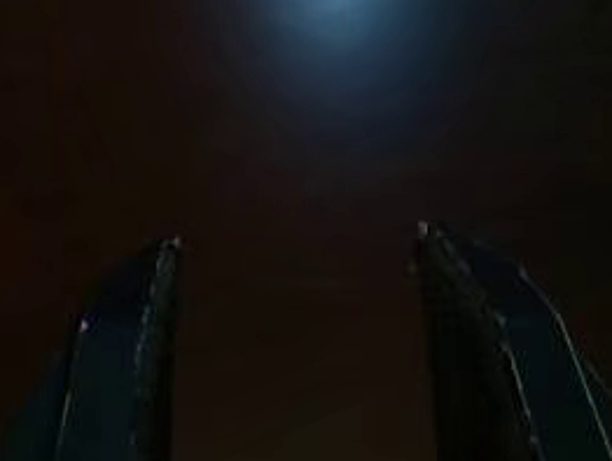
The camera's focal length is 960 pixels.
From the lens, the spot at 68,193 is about 24.0 cm away.
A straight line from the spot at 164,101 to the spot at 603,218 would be 11.4 cm long.
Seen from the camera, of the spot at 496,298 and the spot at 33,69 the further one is the spot at 33,69.
